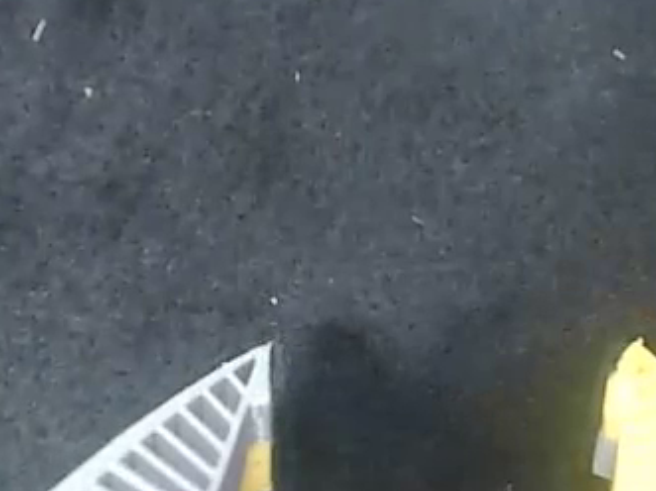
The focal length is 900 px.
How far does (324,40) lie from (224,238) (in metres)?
0.03

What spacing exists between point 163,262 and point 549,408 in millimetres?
57

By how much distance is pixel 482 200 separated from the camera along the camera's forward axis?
120 mm

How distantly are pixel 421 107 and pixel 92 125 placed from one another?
0.04m

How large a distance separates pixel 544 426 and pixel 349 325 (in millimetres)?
30

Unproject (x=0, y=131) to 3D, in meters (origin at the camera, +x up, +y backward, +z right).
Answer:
(0.016, -0.128, -0.045)

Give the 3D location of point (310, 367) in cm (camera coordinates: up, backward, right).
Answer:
(-1.7, -12.6, -0.2)

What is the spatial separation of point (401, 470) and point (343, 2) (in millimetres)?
65

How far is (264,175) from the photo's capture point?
12.4 cm

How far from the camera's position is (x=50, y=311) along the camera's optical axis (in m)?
0.13

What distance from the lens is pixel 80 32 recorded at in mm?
125

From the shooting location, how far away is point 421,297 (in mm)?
123

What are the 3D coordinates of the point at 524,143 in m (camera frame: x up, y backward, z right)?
(0.014, -0.119, 0.026)

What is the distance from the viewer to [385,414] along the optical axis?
0.13m

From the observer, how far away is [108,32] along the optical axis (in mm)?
125

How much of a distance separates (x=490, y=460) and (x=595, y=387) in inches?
0.70

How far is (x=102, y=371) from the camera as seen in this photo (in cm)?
13.0

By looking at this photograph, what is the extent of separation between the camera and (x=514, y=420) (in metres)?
0.12
